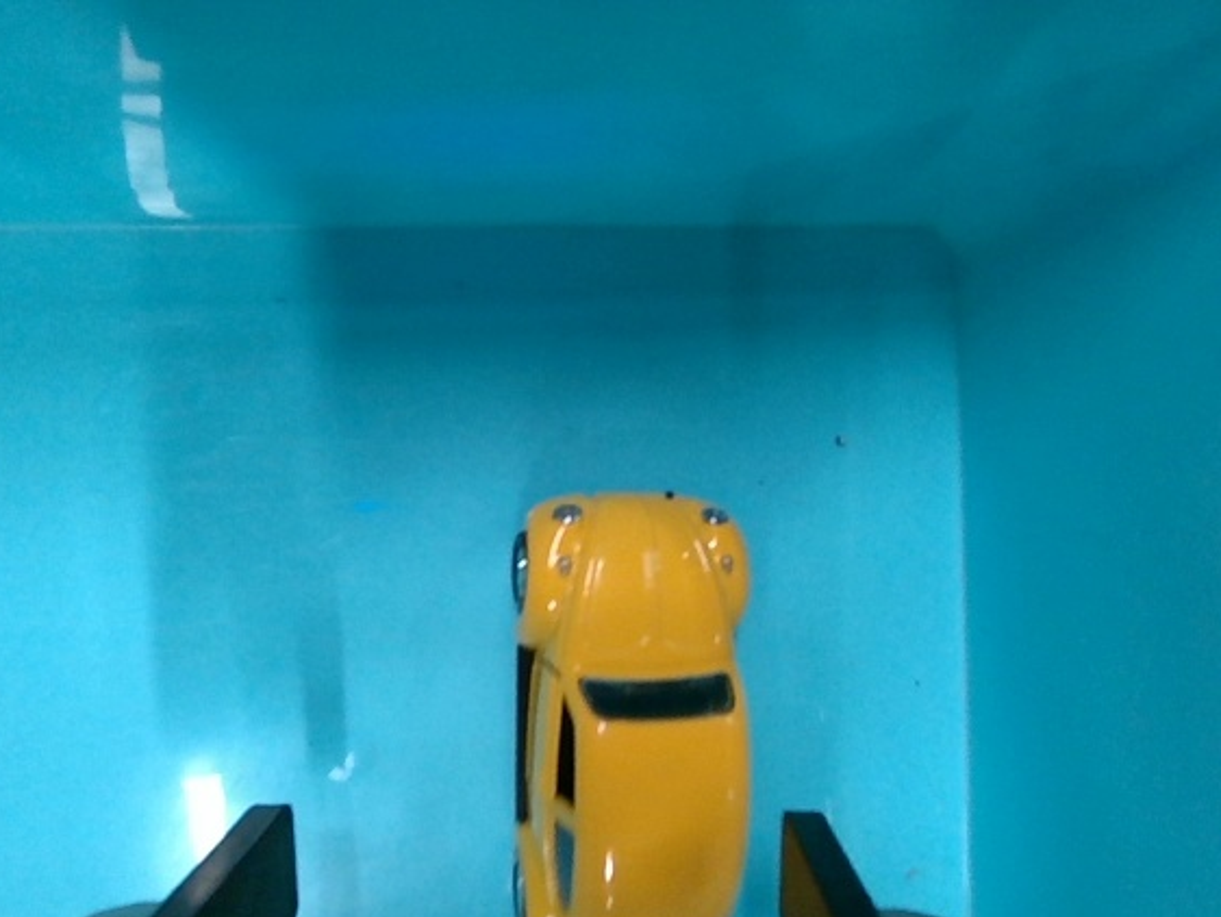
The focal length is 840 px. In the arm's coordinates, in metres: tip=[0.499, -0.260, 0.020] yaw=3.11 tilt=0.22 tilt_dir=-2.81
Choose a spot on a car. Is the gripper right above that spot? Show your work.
Car: pixel (631, 748)
Spot straight below the gripper: (538, 808)
Gap right in the image: about 0.016 m
Gap up in the image: about 0.015 m
Image right, in the arm's axes = (cos(yaw), sin(yaw)) = (cos(3.11), sin(3.11)) = (-1.000, 0.032)
Image up, in the arm's axes = (-sin(yaw), cos(yaw)) = (-0.032, -1.000)
Move = gap right * image right + gap up * image up = 0.016 * (-1.000, 0.032) + 0.015 * (-0.032, -1.000) = (-0.016, -0.014) m
New position = tip + move = (0.499, -0.260) + (-0.016, -0.014) = (0.483, -0.274) m
Distance to move = sqrt((-0.016)^2 + (-0.014)^2) = 0.021 m
Lined up (within 0.02 m)? 0.021 >= 0.02, so no
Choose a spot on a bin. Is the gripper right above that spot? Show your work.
Bin: pixel (229, 544)
Spot straight below the gripper: (538, 808)
Gap right in the image: about -0.068 m
Gap up in the image: about 0.054 m
Image right, in the arm's axes = (cos(yaw), sin(yaw)) = (cos(3.11), sin(3.11)) = (-1.000, 0.032)
Image up, in the arm's axes = (-sin(yaw), cos(yaw)) = (-0.032, -1.000)
Move = gap right * image right + gap up * image up = -0.068 * (-1.000, 0.032) + 0.054 * (-0.032, -1.000) = (0.066, -0.056) m
New position = tip + move = (0.499, -0.260) + (0.066, -0.056) = (0.565, -0.316) m
Distance to move = sqrt(0.066^2 + (-0.056)^2) = 0.087 m
Lined up (within 0.02 m)? 0.087 >= 0.02, so no
